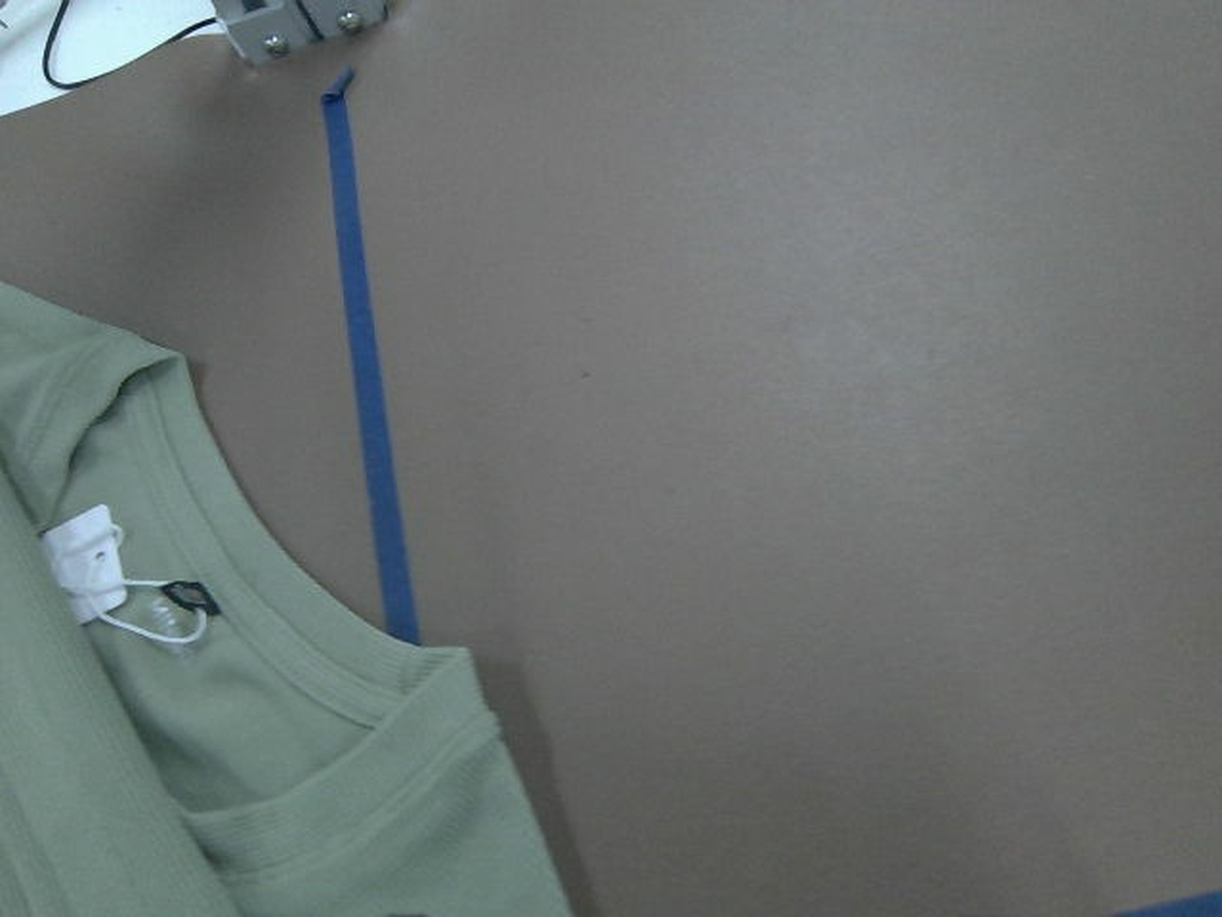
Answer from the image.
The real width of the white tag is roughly 23 millimetres.
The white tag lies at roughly 301 millimetres from the camera.
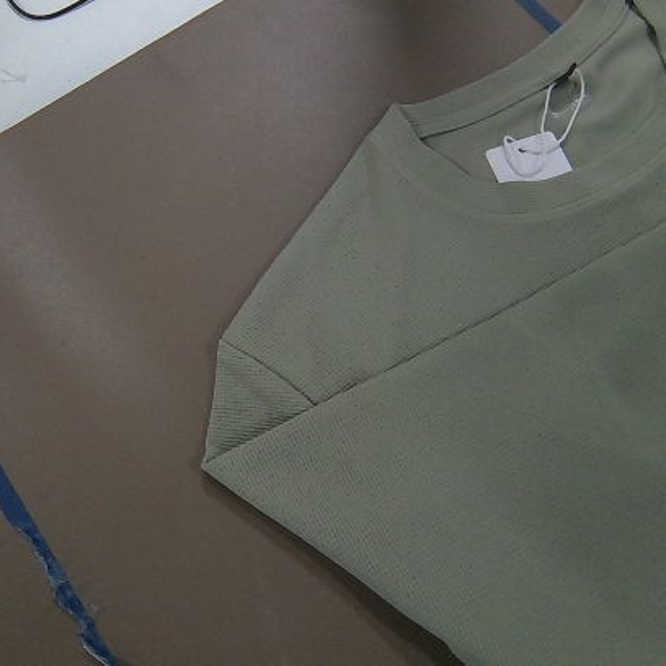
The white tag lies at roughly 419 millimetres from the camera.
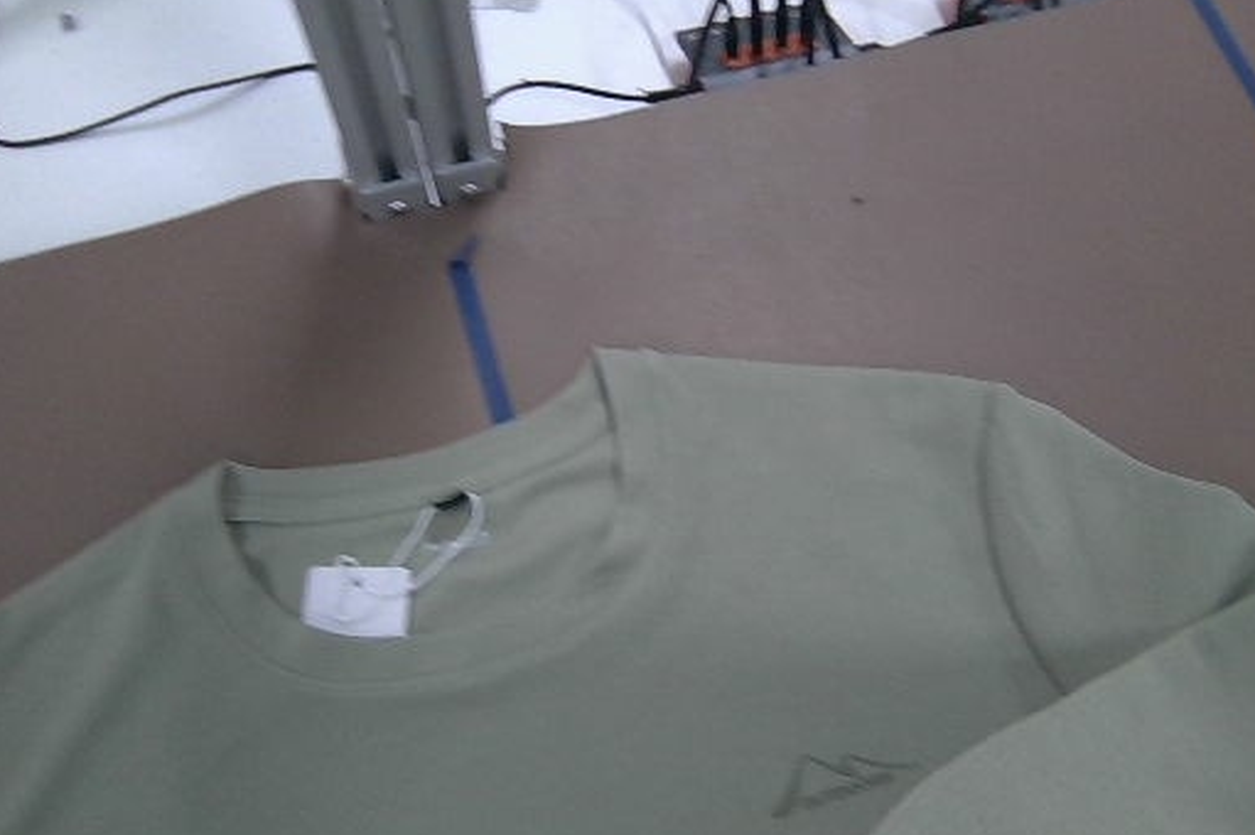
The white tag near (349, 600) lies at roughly 447 millimetres from the camera.
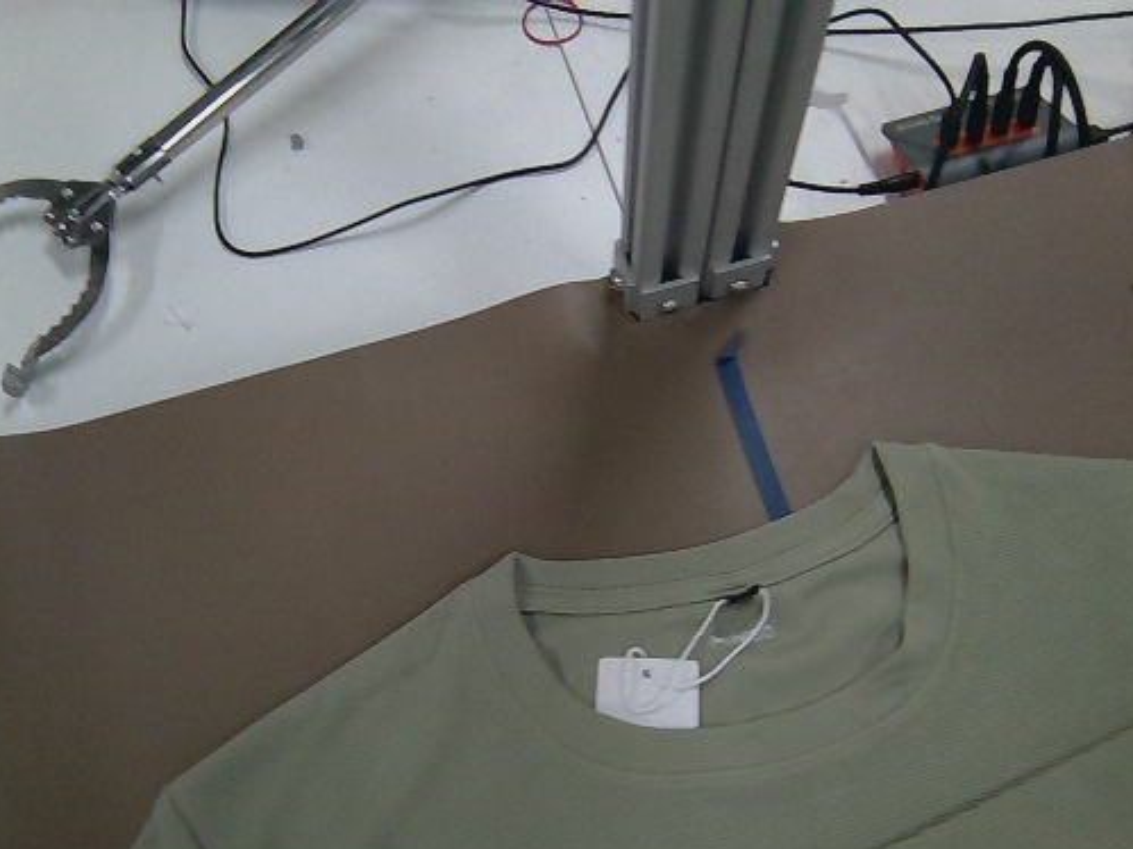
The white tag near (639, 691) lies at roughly 425 millimetres from the camera.
